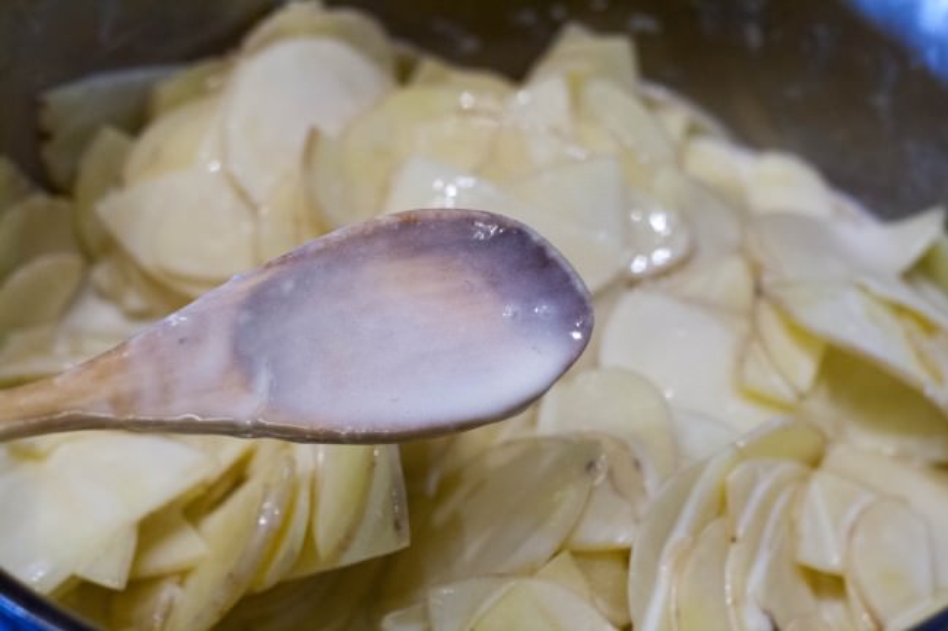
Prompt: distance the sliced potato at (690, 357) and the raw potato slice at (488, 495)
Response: 6.9 centimetres.

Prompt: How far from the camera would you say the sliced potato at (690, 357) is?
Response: 39.6 centimetres.

